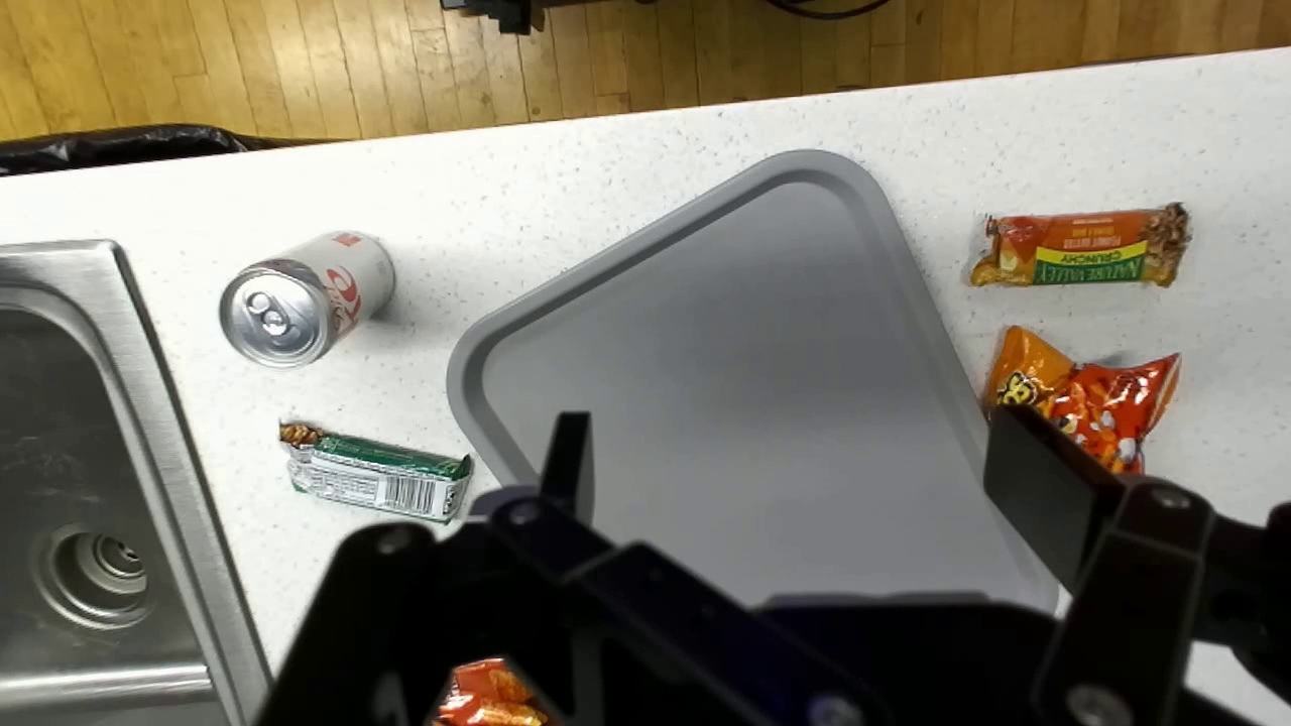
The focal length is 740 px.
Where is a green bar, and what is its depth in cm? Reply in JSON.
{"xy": [379, 477], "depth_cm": 49.3}
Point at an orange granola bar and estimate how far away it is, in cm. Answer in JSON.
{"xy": [1084, 246], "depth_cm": 44.1}
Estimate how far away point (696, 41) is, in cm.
124.7
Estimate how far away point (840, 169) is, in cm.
43.5
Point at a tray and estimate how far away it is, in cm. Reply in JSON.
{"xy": [746, 353], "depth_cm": 48.7}
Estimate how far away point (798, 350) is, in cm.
48.6
